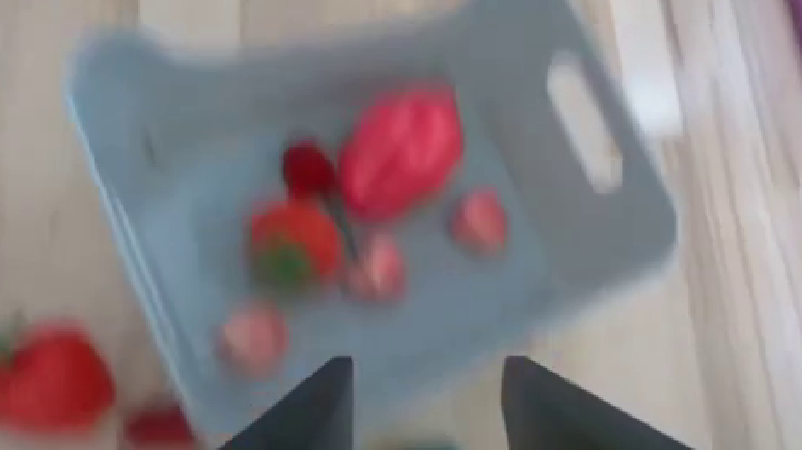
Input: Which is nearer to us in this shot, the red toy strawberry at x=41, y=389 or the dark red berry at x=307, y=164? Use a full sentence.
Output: For the red toy strawberry at x=41, y=389 versus the dark red berry at x=307, y=164, closer to the camera is the red toy strawberry.
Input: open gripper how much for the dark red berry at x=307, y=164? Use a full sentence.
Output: The width across the dark red berry at x=307, y=164 works out to 0.8 inches.
